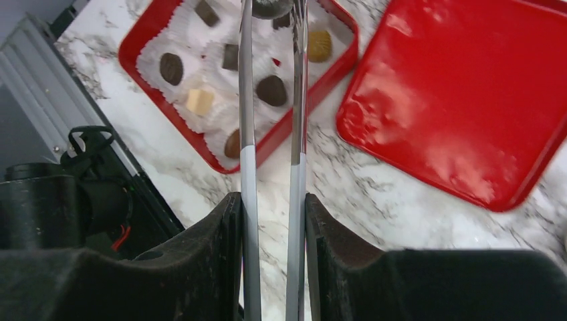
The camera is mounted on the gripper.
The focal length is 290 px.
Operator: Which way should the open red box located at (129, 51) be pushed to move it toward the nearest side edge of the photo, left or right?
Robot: left
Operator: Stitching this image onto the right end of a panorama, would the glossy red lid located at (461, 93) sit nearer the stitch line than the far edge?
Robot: no
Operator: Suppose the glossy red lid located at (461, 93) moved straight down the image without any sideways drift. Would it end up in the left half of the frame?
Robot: no
